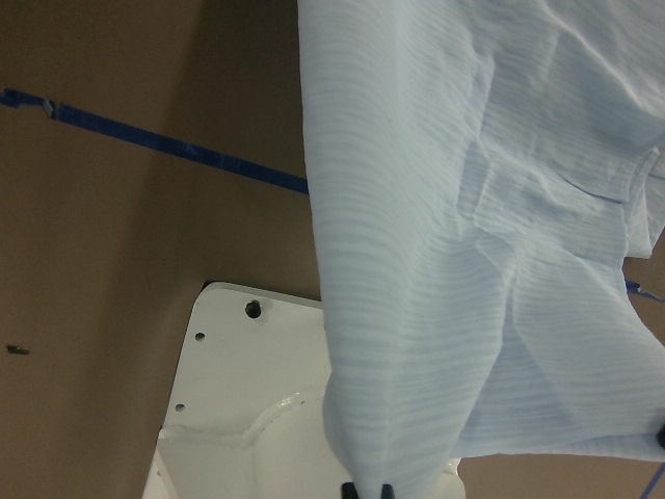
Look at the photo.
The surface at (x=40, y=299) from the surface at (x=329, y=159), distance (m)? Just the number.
0.223
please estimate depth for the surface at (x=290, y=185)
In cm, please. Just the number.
32.0
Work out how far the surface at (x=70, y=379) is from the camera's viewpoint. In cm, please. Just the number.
32.6
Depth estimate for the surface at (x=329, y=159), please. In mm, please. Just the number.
198
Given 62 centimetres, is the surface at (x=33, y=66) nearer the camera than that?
yes
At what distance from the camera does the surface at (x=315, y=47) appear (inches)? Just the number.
8.7
